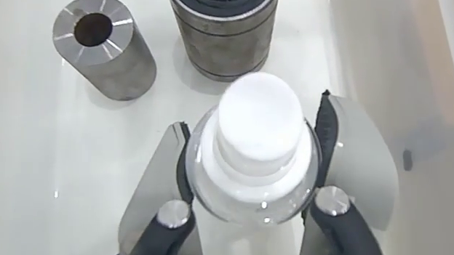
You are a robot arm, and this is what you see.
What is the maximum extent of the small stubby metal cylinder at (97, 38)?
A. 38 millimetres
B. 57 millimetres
B

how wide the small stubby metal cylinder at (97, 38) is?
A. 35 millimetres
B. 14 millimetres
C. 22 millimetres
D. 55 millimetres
A

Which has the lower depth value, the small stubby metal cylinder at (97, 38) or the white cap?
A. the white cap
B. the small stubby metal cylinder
A

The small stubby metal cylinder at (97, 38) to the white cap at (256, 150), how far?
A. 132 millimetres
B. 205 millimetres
A

